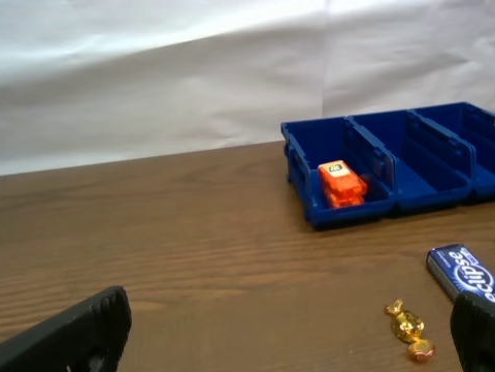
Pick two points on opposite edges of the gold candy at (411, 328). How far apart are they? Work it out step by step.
True span ≈ 2.3 cm
Opposite edges: (399, 337), (422, 322)
Span in the image = sqrt((422 - 399)^2 + (337 - 322)^2) = 27 px
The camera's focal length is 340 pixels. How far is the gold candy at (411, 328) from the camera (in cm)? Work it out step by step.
Depth = focal length * true span / span in the image = 340 * 2.3 / 27 = 29.0 cm
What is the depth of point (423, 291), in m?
0.311
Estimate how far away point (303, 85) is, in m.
0.587
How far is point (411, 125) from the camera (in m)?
0.489
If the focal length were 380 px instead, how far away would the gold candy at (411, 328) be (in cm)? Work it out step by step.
Depth = focal length * true span / span in the image = 380 * 2.3 / 27 = 32.4 cm
